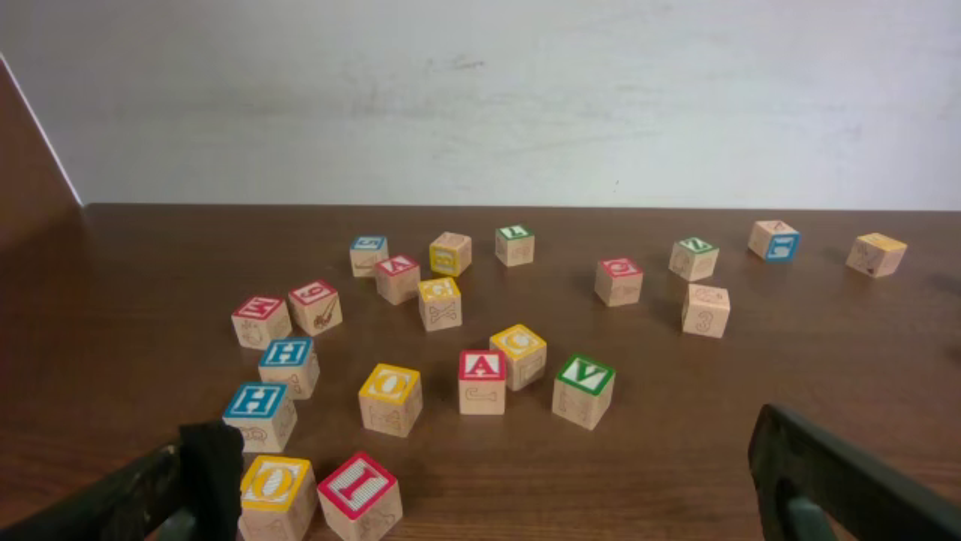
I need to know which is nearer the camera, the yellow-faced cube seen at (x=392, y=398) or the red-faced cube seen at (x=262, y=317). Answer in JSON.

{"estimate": "yellow-faced cube"}

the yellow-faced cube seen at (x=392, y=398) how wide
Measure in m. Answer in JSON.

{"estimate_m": 0.04}

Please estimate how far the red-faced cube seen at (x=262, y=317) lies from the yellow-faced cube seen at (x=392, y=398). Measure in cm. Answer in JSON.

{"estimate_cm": 14}

